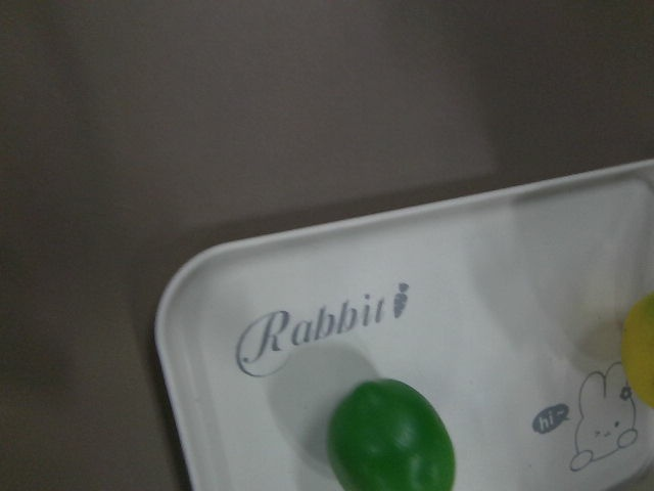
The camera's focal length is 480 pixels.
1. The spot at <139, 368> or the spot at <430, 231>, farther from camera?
spot at <430, 231>
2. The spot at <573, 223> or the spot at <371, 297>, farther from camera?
spot at <573, 223>
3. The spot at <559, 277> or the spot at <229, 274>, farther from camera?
spot at <559, 277>
